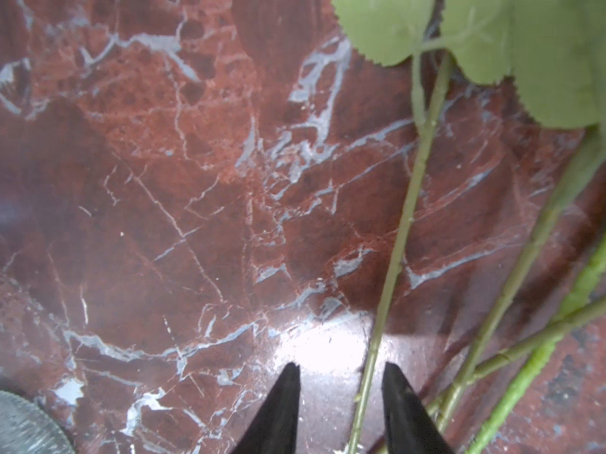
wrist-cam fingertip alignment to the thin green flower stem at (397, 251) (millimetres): right by 25, up by 34
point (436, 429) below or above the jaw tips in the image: below
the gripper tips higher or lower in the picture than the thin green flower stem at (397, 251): lower
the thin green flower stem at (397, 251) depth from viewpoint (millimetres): 103
